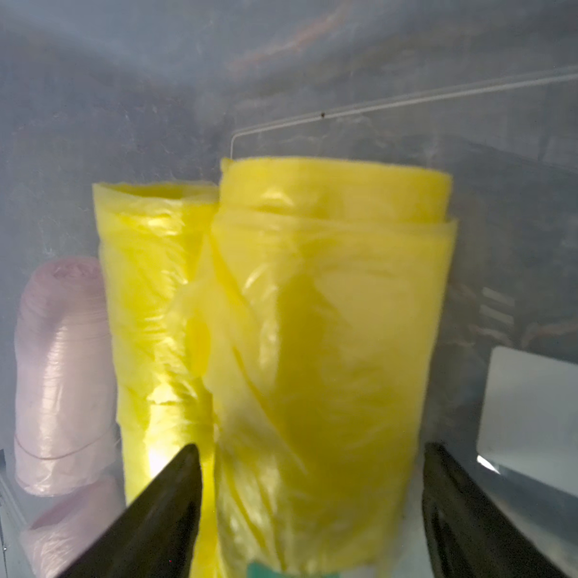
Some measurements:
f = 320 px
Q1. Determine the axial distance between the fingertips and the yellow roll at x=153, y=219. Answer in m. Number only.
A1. 0.017

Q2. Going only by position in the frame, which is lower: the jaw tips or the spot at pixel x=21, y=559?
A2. the spot at pixel x=21, y=559

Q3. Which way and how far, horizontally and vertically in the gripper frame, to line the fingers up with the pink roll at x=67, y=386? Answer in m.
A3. left: 0.129; down: 0.035

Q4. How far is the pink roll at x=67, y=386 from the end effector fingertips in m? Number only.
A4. 0.150

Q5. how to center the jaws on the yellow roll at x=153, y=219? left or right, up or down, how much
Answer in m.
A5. left: 0.040; up: 0.064

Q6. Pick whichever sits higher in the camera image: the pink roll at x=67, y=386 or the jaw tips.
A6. the pink roll at x=67, y=386

